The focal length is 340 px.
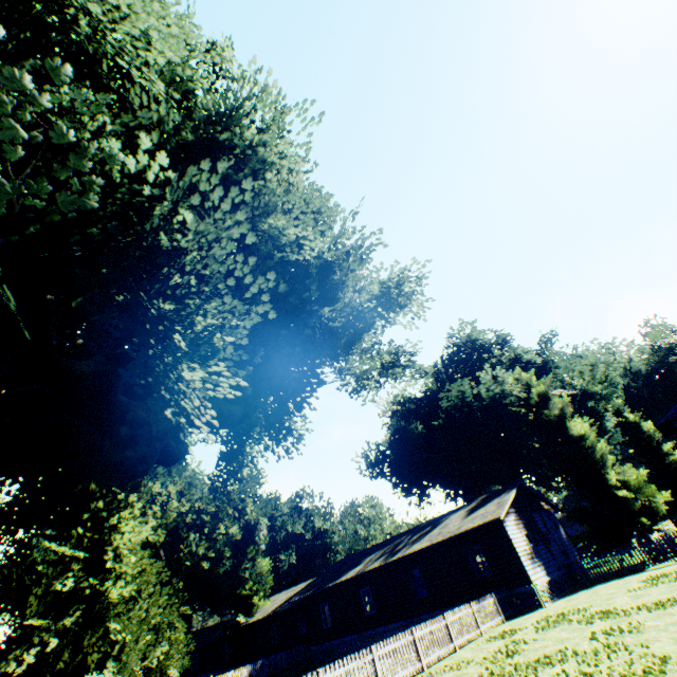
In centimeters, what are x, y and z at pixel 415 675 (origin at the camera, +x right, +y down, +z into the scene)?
(289, 1267, 1273)

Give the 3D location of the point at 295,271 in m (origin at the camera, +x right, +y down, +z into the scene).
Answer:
(-3.44, -5.40, 27.20)

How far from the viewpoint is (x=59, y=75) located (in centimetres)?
1016

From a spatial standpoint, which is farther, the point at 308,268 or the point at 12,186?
the point at 308,268

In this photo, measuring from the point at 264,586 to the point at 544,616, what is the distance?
39026mm

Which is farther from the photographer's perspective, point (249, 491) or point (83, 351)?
point (249, 491)

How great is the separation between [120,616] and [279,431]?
19.8 metres

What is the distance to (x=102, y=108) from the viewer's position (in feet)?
37.1

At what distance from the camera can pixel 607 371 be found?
35406mm

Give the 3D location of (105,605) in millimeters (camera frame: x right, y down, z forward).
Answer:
(-6702, 7675, 9727)

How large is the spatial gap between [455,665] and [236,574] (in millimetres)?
39110

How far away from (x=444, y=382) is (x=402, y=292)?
19.2 meters

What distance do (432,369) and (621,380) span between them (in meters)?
20.7

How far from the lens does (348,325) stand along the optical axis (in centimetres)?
3017

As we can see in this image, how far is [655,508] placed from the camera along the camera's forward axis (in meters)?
22.4

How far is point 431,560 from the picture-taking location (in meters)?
23.2

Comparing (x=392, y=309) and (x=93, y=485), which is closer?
(x=93, y=485)

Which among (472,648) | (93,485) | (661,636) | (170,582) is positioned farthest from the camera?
(170,582)

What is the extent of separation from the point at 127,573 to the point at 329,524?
52.3m

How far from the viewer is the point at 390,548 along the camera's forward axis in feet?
89.0

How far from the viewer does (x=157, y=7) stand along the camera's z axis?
39.2 feet

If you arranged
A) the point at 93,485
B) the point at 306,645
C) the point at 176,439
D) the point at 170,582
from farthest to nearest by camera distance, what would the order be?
the point at 170,582, the point at 306,645, the point at 176,439, the point at 93,485

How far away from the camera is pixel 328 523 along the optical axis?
5741cm
